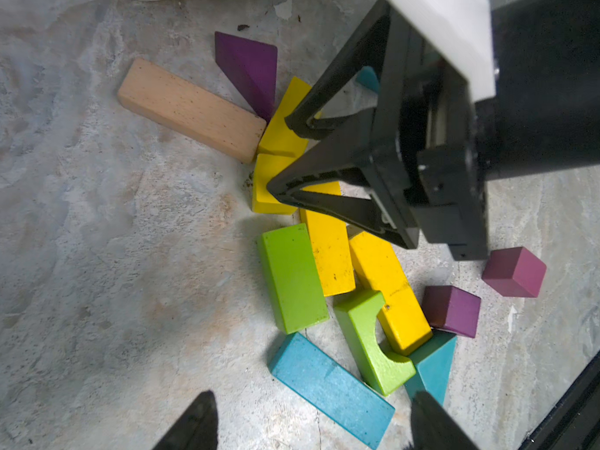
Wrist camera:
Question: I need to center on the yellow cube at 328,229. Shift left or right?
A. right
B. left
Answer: A. right

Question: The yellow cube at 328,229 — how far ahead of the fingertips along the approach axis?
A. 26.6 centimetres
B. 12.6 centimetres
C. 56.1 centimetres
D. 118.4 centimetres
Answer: B. 12.6 centimetres

